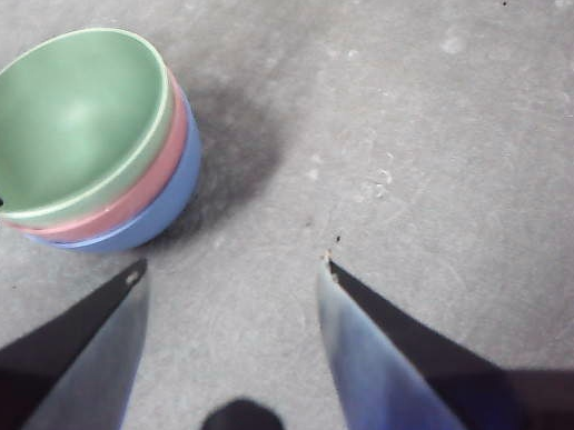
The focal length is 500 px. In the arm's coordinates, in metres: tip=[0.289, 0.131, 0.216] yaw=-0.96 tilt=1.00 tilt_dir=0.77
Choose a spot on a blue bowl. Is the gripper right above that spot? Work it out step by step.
Blue bowl: pixel (167, 206)
Spot straight below the gripper: (312, 410)
Offset right in the image ≈ -0.076 m
Offset up in the image ≈ 0.111 m
Image right, in the arm's axes = (cos(yaw), sin(yaw)) = (cos(-0.96), sin(-0.96)) = (0.574, -0.819)
Image up, in the arm's axes = (-sin(yaw), cos(yaw)) = (0.819, 0.574)
Move = offset right · image right + offset up · image up = -0.076 · (0.574, -0.819) + 0.111 · (0.819, 0.574) = (0.047, 0.126) m
Target = tip + move = (0.289, 0.131) + (0.047, 0.126) = (0.336, 0.257) m
Length of the move = √(0.047² + 0.126²) = 0.134 m
Lined up (within 0.02 m)? 0.134 ≥ 0.02, so no
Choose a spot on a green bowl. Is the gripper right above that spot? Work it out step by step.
Green bowl: pixel (68, 126)
Spot straight below the gripper: (312, 410)
Offset right in the image ≈ -0.166 m
Offset up in the image ≈ 0.198 m
Image right, in the arm's axes = (cos(yaw), sin(yaw)) = (cos(-0.96), sin(-0.96)) = (0.574, -0.819)
Image up, in the arm's axes = (-sin(yaw), cos(yaw)) = (0.819, 0.574)
Move = offset right · image right + offset up · image up = -0.166 · (0.574, -0.819) + 0.198 · (0.819, 0.574) = (0.067, 0.250) m
Target = tip + move = (0.289, 0.131) + (0.067, 0.250) = (0.356, 0.381) m
Length of the move = √(0.067² + 0.250²) = 0.259 m
Lined up (within 0.02 m)? 0.259 ≥ 0.02, so no
